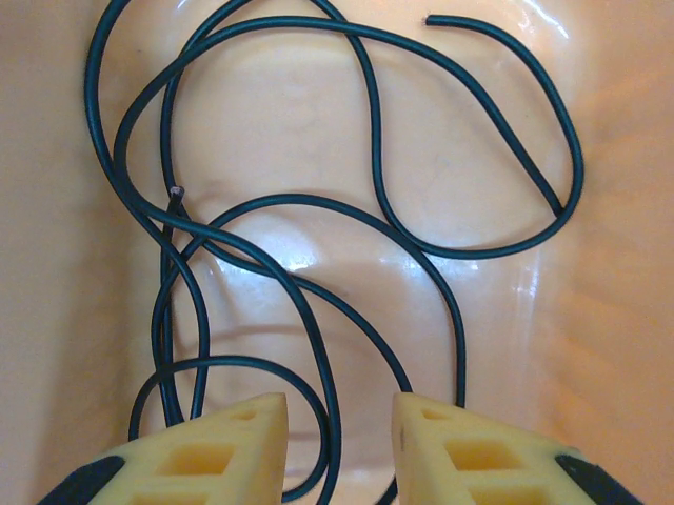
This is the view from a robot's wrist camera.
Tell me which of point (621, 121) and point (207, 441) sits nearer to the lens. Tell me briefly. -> That's point (207, 441).
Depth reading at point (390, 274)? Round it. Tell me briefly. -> Somewhere near 14 centimeters.
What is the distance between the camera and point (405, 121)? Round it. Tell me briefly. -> Roughly 13 centimeters from the viewpoint.
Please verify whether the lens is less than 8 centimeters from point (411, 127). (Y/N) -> N
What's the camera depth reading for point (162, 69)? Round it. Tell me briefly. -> Approximately 13 centimeters.
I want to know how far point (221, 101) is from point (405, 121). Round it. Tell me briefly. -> It comes to 6 centimeters.
